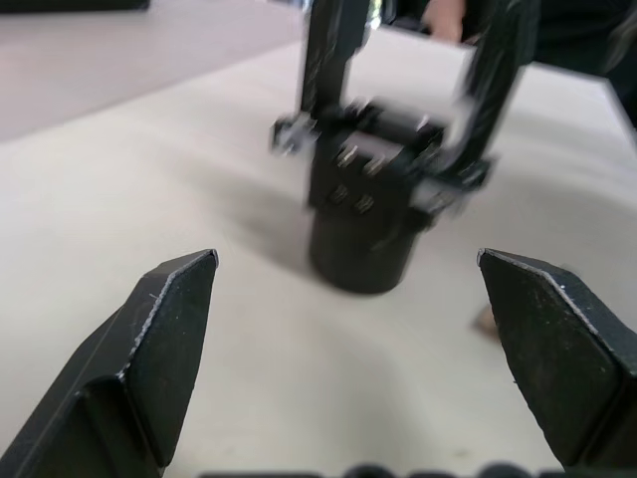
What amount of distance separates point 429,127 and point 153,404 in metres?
0.132

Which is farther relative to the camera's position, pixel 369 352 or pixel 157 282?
pixel 369 352

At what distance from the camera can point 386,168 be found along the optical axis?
0.134 meters

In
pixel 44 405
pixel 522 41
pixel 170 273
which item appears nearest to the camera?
pixel 44 405

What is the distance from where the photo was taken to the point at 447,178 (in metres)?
0.135

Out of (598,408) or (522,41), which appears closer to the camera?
(598,408)

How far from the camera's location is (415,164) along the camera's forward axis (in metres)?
0.136

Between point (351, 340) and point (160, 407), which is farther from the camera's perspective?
point (351, 340)

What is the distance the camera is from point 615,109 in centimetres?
46.6

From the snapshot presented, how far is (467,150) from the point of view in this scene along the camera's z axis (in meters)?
0.130

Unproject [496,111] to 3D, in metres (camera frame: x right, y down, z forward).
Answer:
(0.055, -0.039, 0.120)

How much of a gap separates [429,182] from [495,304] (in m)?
0.054

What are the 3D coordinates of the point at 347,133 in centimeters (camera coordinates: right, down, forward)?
(1.2, -3.9, 15.1)

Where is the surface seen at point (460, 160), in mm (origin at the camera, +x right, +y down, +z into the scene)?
(49, -26, 134)

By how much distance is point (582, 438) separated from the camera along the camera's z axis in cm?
6.4

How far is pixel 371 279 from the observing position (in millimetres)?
165

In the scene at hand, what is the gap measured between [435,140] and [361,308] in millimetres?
74

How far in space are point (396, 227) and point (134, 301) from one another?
3.90 inches

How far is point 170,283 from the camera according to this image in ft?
0.242

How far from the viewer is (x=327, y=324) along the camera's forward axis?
0.157 meters

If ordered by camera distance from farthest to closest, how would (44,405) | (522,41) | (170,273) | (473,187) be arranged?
(473,187) → (522,41) → (170,273) → (44,405)
